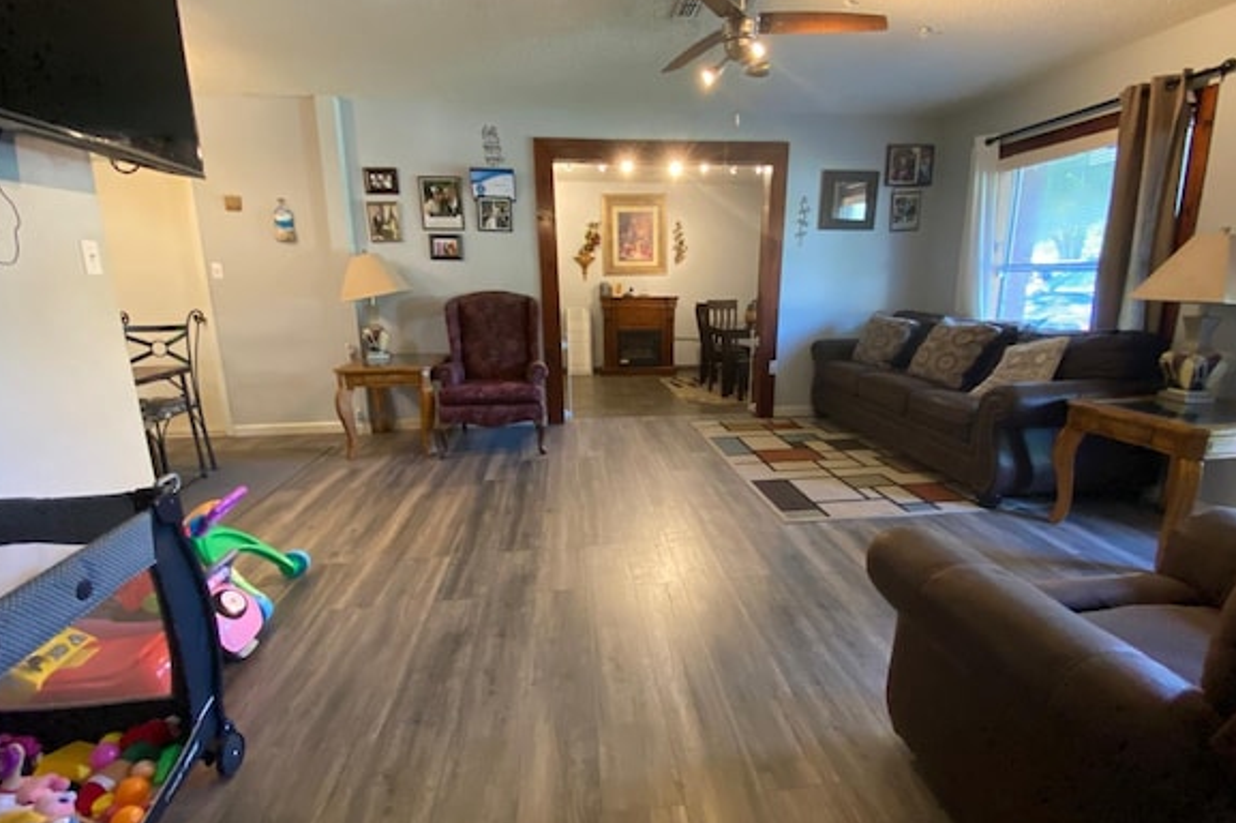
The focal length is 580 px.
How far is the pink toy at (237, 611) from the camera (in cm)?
176.7
